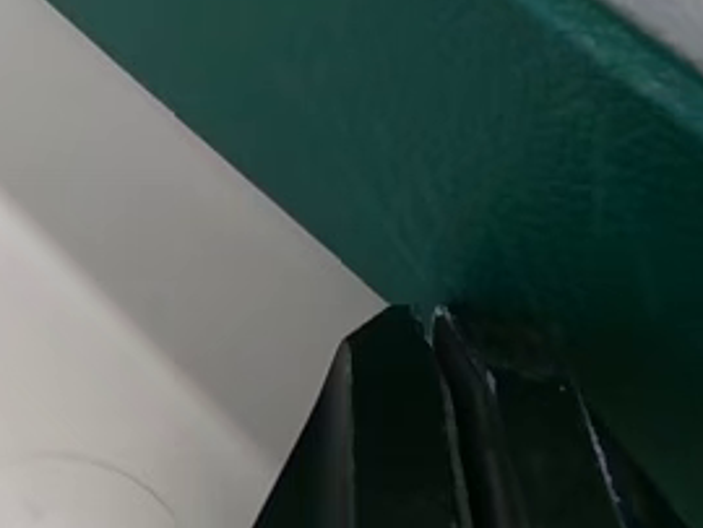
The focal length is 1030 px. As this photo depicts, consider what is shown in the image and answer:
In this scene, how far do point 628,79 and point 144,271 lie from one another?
2.87 inches

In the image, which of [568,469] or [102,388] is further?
[102,388]

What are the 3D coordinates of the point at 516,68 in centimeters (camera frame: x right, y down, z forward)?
(1.1, -1.3, 7.0)

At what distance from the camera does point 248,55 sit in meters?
0.097

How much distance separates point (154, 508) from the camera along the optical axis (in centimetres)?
11.1

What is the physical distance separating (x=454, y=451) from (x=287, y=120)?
4.2 centimetres

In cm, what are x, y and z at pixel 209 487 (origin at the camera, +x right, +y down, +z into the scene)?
(-1.5, 2.4, 11.2)

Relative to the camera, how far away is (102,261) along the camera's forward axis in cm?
12.3

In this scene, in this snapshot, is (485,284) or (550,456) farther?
(485,284)

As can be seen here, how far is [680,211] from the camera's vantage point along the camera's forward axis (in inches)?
2.67

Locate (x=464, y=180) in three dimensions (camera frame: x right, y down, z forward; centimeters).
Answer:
(0.9, -0.7, 8.3)

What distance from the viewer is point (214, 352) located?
11.9 centimetres

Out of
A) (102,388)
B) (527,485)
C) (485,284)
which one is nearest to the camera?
(527,485)

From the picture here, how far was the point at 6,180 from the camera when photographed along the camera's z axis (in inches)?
4.98

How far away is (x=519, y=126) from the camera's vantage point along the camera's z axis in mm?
74

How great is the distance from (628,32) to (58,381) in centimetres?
7.8

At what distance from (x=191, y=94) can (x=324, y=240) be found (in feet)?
0.074

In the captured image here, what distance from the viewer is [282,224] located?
0.409ft

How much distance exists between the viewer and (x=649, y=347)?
0.079 m

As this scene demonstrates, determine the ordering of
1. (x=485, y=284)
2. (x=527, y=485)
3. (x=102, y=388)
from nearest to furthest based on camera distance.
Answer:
(x=527, y=485) → (x=485, y=284) → (x=102, y=388)

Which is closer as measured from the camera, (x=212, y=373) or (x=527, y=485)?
(x=527, y=485)

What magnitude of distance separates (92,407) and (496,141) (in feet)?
0.201
